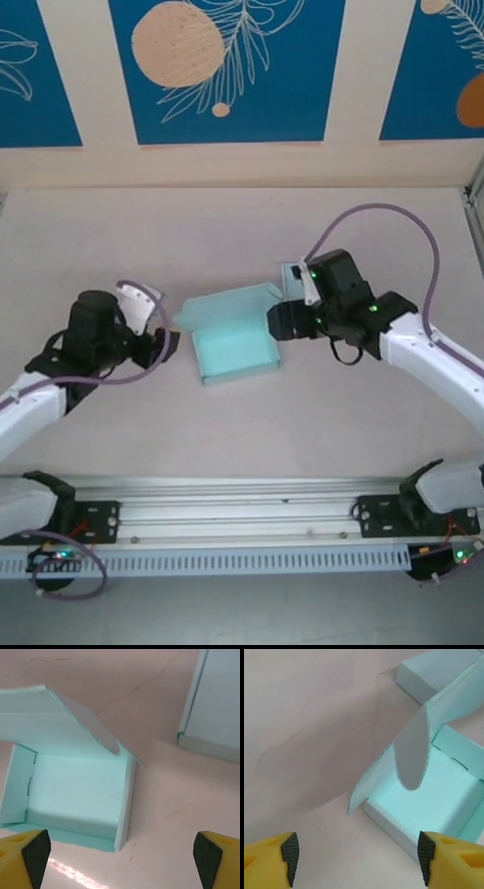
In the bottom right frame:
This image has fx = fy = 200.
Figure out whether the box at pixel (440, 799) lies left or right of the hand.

right

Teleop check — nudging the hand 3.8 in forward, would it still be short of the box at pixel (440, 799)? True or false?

True

